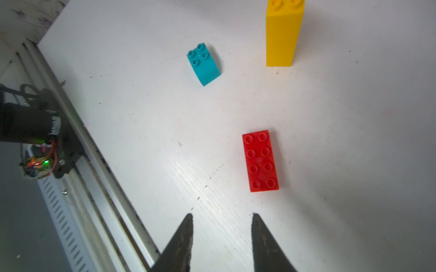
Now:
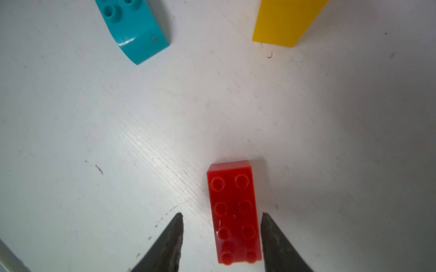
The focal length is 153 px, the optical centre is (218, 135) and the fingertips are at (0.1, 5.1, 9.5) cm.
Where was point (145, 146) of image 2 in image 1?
[206, 129]
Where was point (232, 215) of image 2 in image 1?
[257, 157]
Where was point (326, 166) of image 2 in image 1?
[322, 133]
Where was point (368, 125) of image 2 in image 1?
[348, 104]
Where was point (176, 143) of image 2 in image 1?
[223, 126]
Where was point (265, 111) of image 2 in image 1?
[277, 102]
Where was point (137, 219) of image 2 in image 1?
[199, 173]
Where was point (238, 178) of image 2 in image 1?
[260, 134]
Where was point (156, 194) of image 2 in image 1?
[211, 157]
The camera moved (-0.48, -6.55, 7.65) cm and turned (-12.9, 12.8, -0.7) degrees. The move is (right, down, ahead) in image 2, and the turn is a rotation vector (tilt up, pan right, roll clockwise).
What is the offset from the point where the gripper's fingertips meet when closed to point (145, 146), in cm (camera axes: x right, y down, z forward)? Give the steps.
Same point in image 1: (206, 129)
Lens distortion: small
Corrected for the turn = (206, 129) rotated by (12.9, -12.8, 0.7) degrees = (169, 92)
Disparity in y = 92 − 146 = -54 px
Pixels from centre = 92 − 135 = -43 px
Depth = (focal length × move down − pixels from centre × move ahead) / disparity = (153 × (-6.55) − (-43) × 7.65) / (-54) = (-1002.15 − (-328.95)) / (-54) = -673.2 / (-54) = 12.5 cm
Right of the camera = (x − centre x) × depth / focal length = (145 − 218) × 12.5 / 153 = -6.0 cm
Down from the camera = (y − centre y) × depth / focal length = (146 − 135) × 12.5 / 153 = 0.9 cm
Offset = (right, down, depth) − fingertips = (-6.0, 0.9, 12.5) − (0.1, 5.1, 9.5) = (-6.1, -4.2, 3.0) cm
If I closed now, would that point be between the fingertips? no
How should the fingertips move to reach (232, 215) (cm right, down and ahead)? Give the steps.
Same point in image 1: (257, 157)
Lens distortion: small
Corrected for the turn = (257, 157) rotated by (12.9, -12.8, 0.7) degrees = (222, 122)
Disparity in y = 122 − 215 = -93 px
Pixels from centre = 122 − 135 = -13 px
Depth = (focal length × move down − pixels from centre × move ahead) / disparity = (153 × (-6.55) − (-13) × 7.65) / (-93) = (-1002.15 − (-99.45)) / (-93) = -902.7 / (-93) = 9.7 cm
Right of the camera ≈ 0.9 cm
Down from the camera ≈ 4.7 cm
Offset = (right, down, depth) − fingertips = (0.9, 4.7, 9.7) − (0.1, 5.1, 9.5) = (0.8, -0.4, 0.2) cm
If I closed now, would that point be between the fingertips? yes
